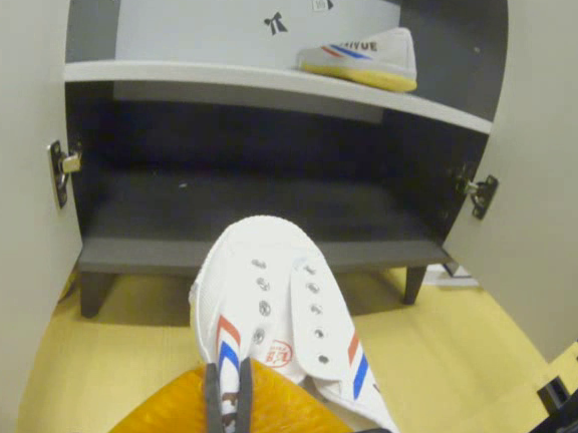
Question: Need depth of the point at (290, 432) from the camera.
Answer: around 7.7 cm

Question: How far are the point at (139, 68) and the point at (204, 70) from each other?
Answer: around 4.7 cm

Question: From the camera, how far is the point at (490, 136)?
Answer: around 32.4 cm

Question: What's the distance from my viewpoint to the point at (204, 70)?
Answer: around 20.3 cm

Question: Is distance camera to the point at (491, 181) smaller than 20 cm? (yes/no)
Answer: no

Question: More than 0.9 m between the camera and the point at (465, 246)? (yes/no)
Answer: no

